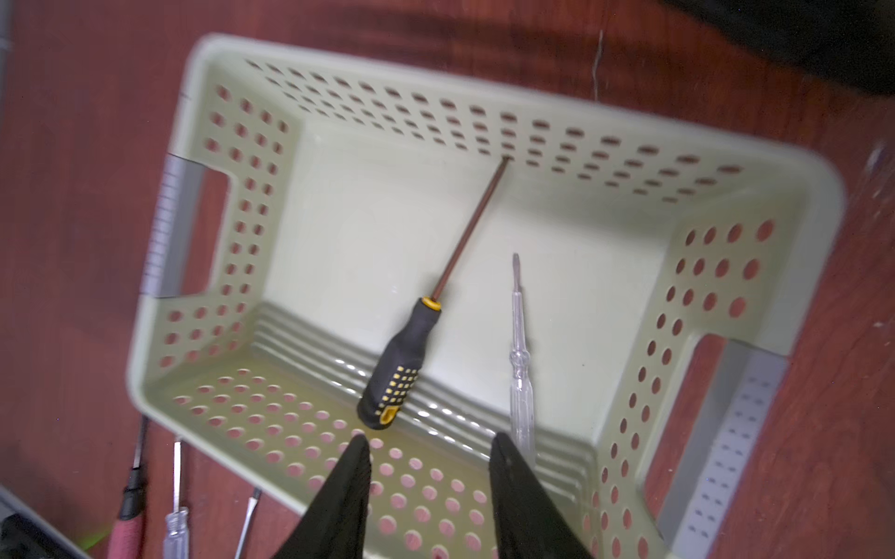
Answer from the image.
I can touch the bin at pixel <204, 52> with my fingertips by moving 0.13 m to the left, 0.11 m up and 0.14 m forward.
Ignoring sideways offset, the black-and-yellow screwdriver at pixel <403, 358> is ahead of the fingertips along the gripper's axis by 0.10 m.
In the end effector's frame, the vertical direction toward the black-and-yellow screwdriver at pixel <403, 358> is down.
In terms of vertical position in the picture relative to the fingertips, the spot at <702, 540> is further down.
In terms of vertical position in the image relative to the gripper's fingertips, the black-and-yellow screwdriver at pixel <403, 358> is further up.
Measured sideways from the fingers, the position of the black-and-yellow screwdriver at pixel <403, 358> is 0.02 m to the left.
